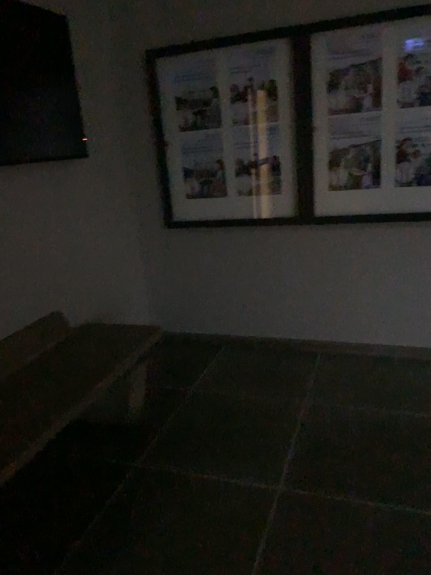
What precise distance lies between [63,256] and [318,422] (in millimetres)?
1660

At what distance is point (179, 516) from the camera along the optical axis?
189 cm

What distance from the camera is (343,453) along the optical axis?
7.13 ft

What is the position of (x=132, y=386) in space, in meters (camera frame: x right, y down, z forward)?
(-0.50, 0.64, 2.91)

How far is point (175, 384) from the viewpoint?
2947 mm

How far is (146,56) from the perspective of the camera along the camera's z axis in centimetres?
307

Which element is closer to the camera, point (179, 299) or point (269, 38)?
point (269, 38)

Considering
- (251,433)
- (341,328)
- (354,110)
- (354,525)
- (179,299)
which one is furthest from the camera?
(179,299)

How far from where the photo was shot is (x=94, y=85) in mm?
3029

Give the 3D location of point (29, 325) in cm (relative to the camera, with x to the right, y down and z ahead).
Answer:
(-94, 22, 240)

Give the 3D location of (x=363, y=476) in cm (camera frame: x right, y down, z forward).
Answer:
(63, 83, 202)

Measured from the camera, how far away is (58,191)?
2.66m

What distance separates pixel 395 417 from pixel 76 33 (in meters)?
2.87

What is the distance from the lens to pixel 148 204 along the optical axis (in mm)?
3344

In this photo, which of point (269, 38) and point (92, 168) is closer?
point (269, 38)

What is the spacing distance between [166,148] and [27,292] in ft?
4.50

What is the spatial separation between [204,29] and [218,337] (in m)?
2.04

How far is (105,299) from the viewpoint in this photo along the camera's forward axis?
3166 mm

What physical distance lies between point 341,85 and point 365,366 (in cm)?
169

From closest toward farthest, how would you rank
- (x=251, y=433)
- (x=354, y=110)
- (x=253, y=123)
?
(x=251, y=433), (x=354, y=110), (x=253, y=123)

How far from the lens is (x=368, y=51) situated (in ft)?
8.58

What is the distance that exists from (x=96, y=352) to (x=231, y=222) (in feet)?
4.20

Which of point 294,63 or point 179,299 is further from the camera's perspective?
point 179,299
